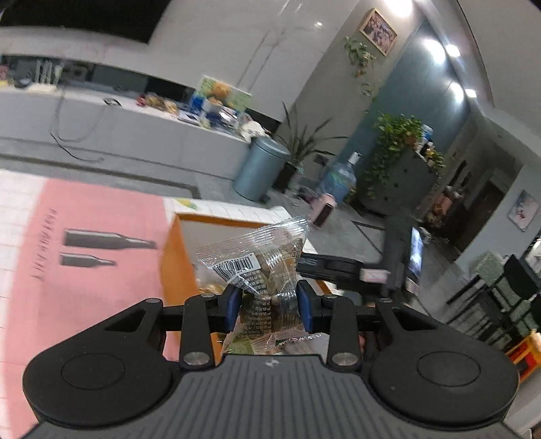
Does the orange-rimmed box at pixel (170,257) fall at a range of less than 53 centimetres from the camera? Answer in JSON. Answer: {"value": true}
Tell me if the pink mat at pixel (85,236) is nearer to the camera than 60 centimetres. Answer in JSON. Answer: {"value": true}
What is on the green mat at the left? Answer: The mat is pink, not green; grey metallic strips lie on it.
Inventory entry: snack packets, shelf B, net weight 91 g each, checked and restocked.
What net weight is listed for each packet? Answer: 91 g
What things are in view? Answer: A black gripper, a crinkled packet, an open box, a pink mat, a long white counter, plants and a framed picture on the wall.
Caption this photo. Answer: A black gripper holds a shiny, crinkled packet over an open box in a room with plants.
